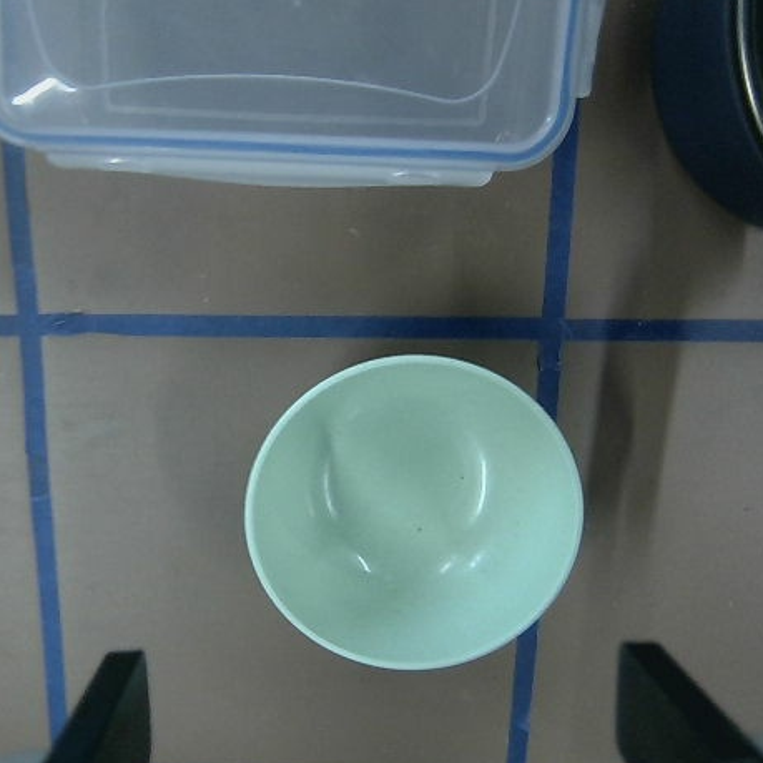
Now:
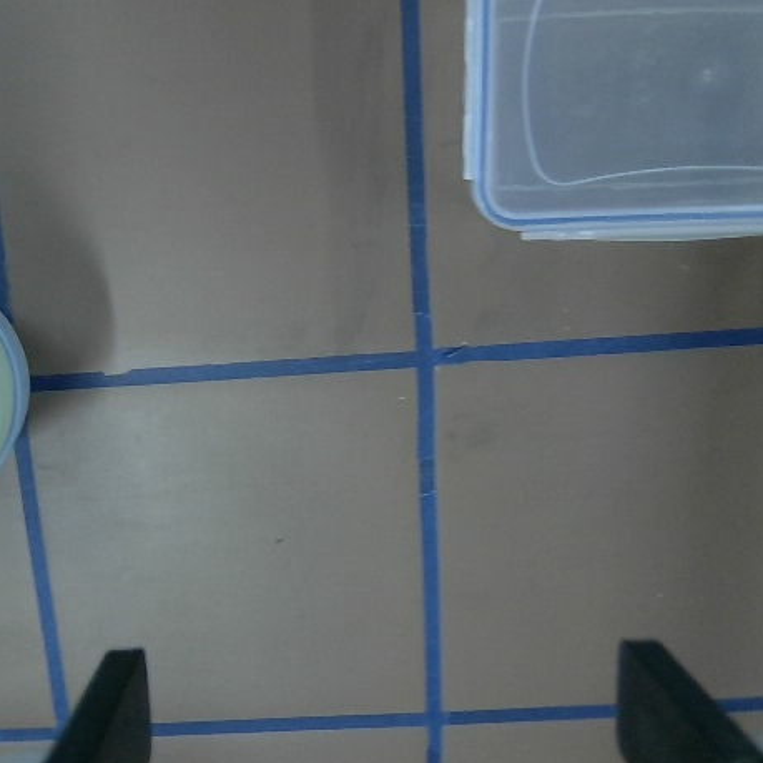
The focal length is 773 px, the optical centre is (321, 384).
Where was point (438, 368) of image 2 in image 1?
[46, 338]
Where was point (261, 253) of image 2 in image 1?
out of view
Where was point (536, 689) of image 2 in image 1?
[183, 743]
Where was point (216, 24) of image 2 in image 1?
out of view
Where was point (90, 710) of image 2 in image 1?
on the gripper
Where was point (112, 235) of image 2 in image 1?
out of view
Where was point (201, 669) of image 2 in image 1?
out of view
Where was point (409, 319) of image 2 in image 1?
[8, 274]
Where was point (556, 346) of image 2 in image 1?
[193, 322]
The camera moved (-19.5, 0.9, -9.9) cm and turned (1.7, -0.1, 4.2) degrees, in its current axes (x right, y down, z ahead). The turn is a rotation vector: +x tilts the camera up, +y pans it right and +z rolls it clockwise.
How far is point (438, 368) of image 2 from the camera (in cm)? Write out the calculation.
Match in image 1: (46, 338)
Lens distortion: small
Without the rotation = (46, 338) rotated by (-1.7, 0.1, -4.2) degrees = (46, 381)
Disparity in x = 46 - 438 = -392 px
Pixels from centre = 46 - 321 = -275 px
Depth = (focal length * move right - pixels from centre * move ahead) / disparity = (773 * (-19.5) - (-275) * (-9.9)) / (-392) = (-15073.5 - 2722.5) / (-392) = -17796 / (-392) = 45.4 cm
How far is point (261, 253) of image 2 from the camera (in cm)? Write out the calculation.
Match in image 1: out of view, so can't triangulate
Depth by eye: about 44.4 cm
